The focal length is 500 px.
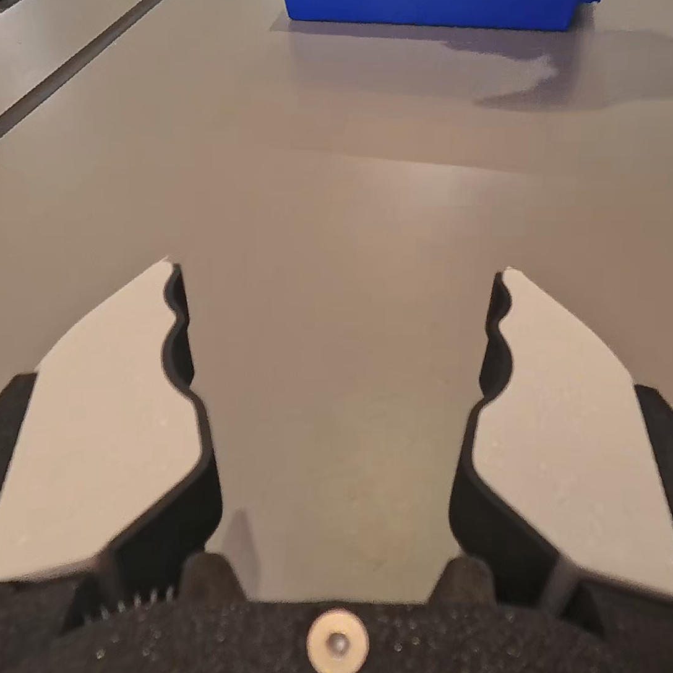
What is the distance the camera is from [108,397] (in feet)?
0.274

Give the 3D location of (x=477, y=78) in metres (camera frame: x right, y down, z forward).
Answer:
(0.116, -0.211, 0.391)

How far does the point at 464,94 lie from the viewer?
1.246 feet

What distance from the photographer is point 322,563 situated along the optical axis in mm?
200

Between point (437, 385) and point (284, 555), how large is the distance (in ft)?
0.327

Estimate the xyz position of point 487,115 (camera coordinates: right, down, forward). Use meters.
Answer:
(0.113, -0.165, 0.360)

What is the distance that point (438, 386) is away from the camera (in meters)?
0.239

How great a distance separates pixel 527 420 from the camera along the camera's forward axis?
81 millimetres

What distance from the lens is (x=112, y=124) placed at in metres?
0.393

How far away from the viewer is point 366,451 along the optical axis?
0.734 feet

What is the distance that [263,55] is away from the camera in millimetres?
442

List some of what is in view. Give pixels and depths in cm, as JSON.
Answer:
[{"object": "tabletop", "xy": [328, 158], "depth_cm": 34.6}]

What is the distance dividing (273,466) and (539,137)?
28.6 centimetres
